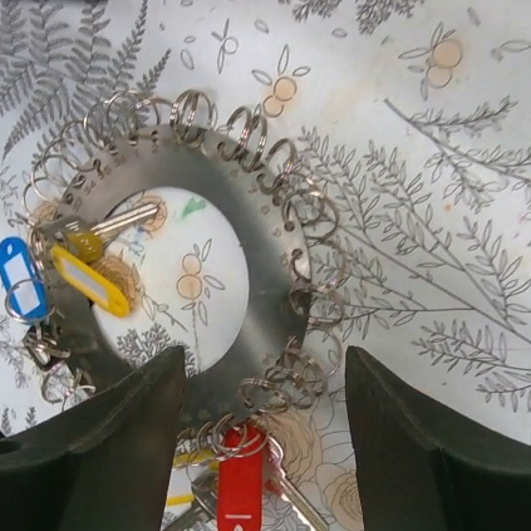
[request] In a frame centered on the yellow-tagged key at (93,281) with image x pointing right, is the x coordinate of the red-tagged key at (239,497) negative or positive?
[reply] positive
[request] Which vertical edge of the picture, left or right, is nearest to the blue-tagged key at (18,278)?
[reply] left
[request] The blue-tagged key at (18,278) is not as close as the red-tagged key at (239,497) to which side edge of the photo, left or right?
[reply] right
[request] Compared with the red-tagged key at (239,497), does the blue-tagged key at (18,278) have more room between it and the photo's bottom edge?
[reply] yes
